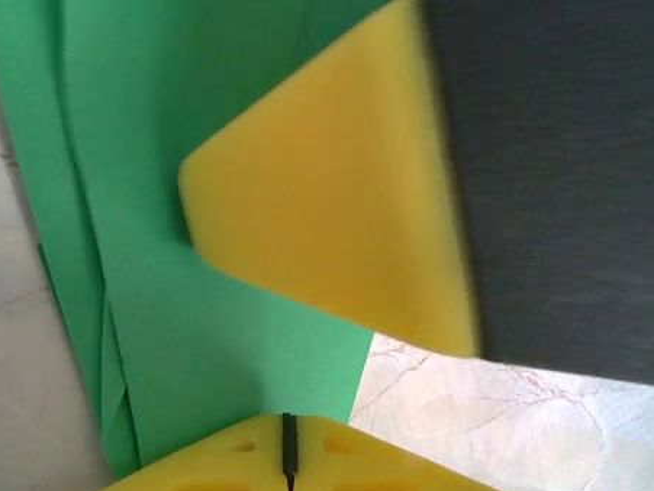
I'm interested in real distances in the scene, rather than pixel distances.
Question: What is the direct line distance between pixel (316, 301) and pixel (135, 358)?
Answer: 0.028m.

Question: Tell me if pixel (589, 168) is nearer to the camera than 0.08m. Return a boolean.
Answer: True

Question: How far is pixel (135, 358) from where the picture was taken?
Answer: 0.076m.

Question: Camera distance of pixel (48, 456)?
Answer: 0.070m.

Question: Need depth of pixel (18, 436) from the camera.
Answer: 0.067m.

